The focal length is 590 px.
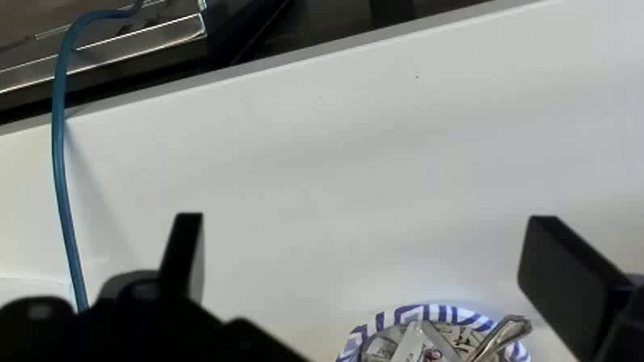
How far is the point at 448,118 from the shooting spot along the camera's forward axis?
1.341 ft

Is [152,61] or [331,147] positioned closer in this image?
[331,147]

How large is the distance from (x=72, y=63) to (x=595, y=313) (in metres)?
0.431

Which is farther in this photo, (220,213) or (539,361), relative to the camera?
(539,361)

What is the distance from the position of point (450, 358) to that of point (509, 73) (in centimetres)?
21.3

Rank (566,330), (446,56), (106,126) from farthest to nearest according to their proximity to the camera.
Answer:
(106,126) → (446,56) → (566,330)

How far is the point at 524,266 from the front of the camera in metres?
0.168

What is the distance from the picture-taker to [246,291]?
1.566ft

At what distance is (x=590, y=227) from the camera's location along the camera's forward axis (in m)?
0.437

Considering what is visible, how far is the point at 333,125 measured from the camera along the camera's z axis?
41.6 cm

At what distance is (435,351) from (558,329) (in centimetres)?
32.7

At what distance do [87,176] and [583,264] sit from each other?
1.266 feet

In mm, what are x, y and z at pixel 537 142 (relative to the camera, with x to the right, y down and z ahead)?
(141, -26, 412)

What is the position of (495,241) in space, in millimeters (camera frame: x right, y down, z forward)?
(123, 43, 446)

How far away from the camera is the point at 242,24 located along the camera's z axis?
0.514 metres

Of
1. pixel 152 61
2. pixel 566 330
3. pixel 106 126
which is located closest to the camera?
pixel 566 330

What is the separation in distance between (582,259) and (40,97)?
454mm

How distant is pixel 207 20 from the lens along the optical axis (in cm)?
45.1

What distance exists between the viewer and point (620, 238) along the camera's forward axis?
44.0 cm

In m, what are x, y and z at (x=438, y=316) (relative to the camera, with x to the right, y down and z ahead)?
(0.088, 0.104, 0.471)

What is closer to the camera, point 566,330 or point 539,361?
point 566,330

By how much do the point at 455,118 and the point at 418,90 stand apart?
31 millimetres

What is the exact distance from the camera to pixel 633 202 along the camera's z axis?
427mm
